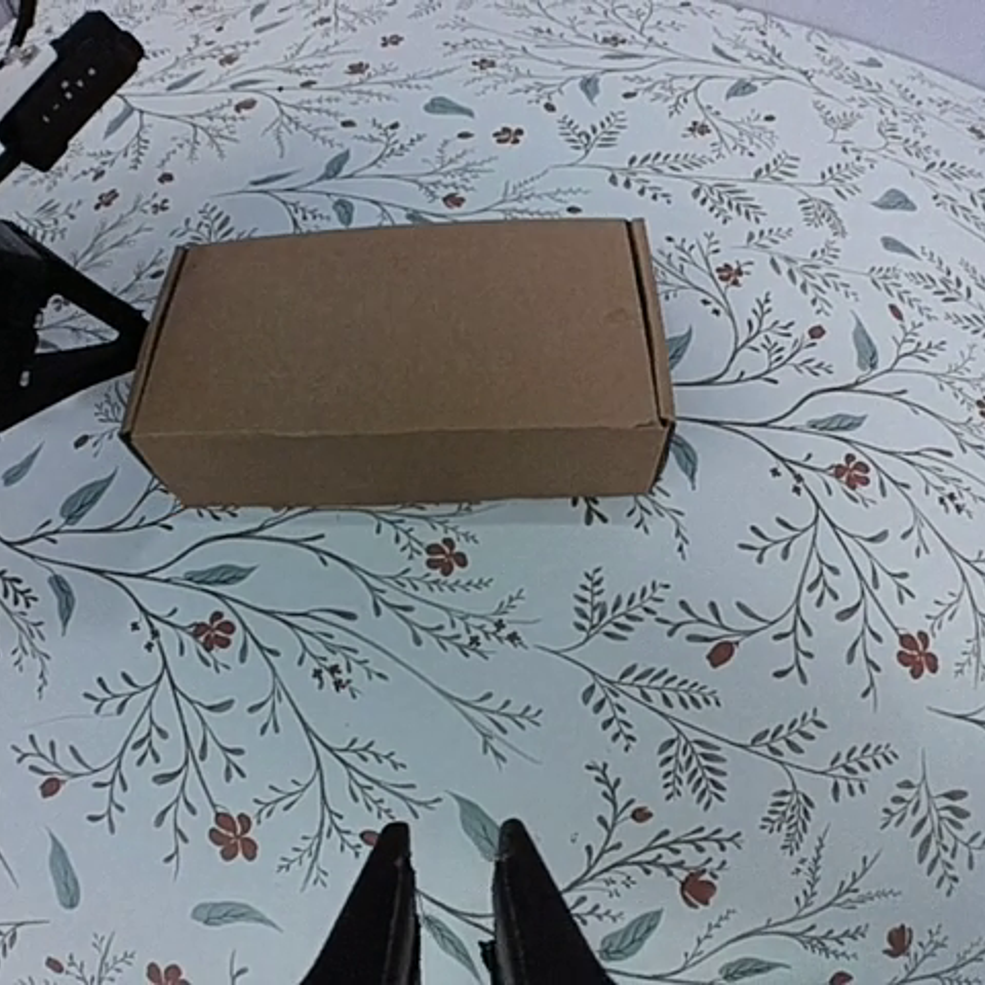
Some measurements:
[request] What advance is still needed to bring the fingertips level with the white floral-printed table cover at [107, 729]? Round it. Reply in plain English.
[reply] Estimated 11 cm.
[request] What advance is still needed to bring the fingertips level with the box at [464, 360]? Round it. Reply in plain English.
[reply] Estimated 15 cm.
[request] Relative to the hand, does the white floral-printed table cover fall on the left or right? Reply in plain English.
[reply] My answer: left.
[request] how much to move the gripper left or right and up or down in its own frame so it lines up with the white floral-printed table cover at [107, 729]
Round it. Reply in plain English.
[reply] Aligning the claw with the white floral-printed table cover at [107, 729] in the gripper's frame takes 12 cm to the left and 9 cm down.
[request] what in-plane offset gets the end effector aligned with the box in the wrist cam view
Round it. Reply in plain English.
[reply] I'd say 1 cm to the right and 3 cm up.
